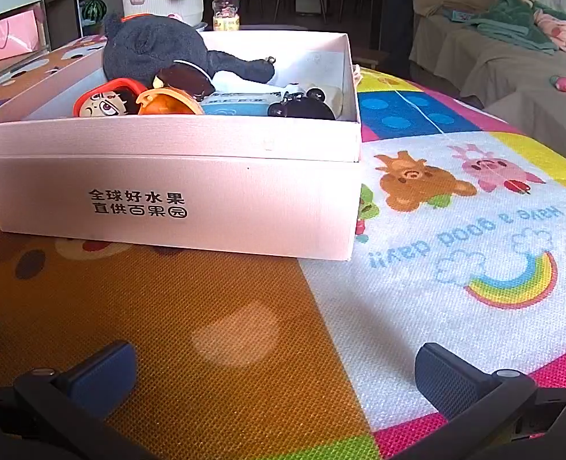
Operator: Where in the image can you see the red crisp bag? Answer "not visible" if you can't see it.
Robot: not visible
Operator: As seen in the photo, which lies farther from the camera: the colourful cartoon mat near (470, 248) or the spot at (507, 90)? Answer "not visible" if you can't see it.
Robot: It's the spot at (507, 90).
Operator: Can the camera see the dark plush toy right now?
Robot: Yes.
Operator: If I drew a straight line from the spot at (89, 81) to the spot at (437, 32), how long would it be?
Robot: roughly 149.5 centimeters
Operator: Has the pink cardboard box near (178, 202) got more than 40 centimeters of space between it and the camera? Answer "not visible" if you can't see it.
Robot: No.
